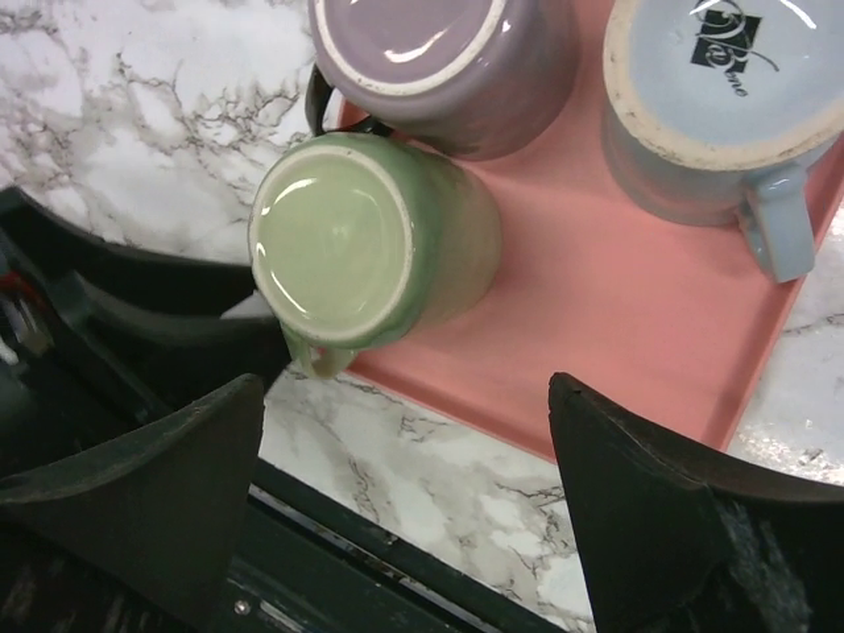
Suppose a toss meant for the handle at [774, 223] hit the pale green ceramic mug at [376, 236] instead. Did it go wide to the right or left of the target, as seen by the camera?
left
After mirroring the image left-to-right, would the pale green ceramic mug at [376, 236] sit to the right or left of the handle?
right
